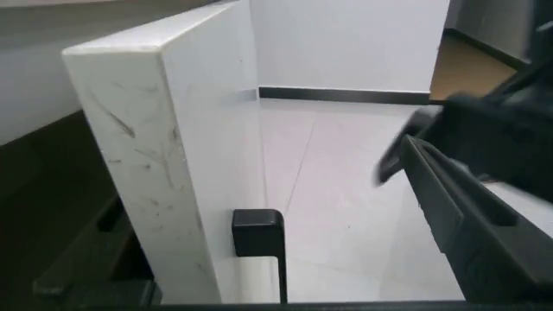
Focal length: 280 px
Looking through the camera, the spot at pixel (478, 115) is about 183 millimeters away.
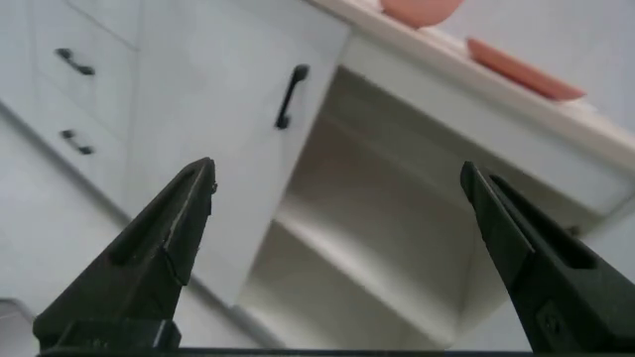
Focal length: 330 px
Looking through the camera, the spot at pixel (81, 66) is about 719 millimeters away.
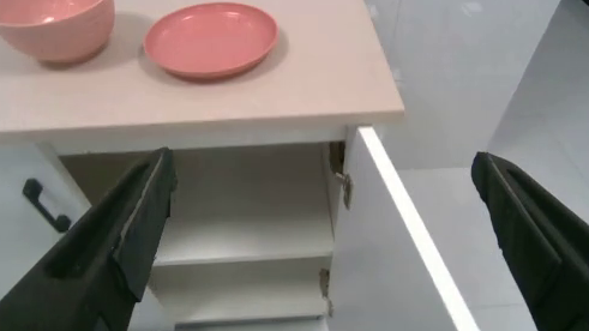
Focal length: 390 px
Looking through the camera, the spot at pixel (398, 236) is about 381 millimeters away.
